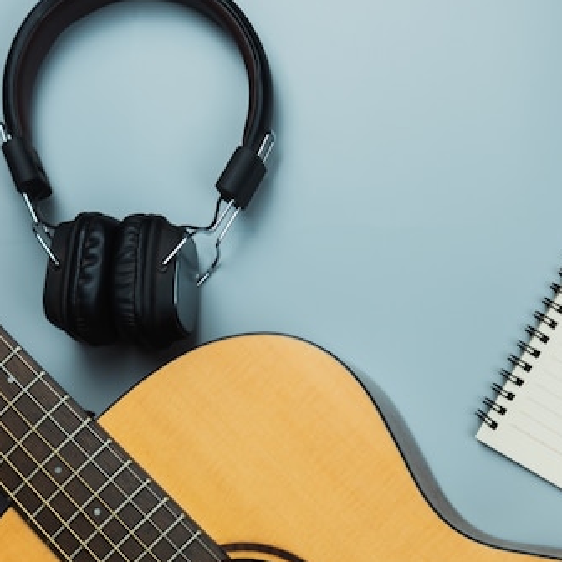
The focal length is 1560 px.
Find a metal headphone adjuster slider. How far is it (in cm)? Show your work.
Pixel: (228, 204)
Edge pixels: (198, 285), (270, 132)
Size in the image = sqrt((270 - 198)**2 + (285 - 132)**2) = 169 px
True size ~ 8.6 cm
Distance = focal length * true size / size in the image = 1560 * 8.6 / 169 = 79.4 cm
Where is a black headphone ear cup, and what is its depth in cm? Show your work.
Pixel: (153, 281)
Edge pixels: (151, 214), (156, 348)
Size in the image = sqrt((156 - 151)**2 + (348 - 214)**2) = 134 px
True size ~ 6.7 cm
Distance = focal length * true size / size in the image = 1560 * 6.7 / 134 = 78.0 cm
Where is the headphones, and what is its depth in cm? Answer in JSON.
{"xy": [134, 248], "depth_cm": 77.0}
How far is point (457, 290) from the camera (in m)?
0.83
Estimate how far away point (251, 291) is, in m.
0.83
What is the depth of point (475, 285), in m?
0.83
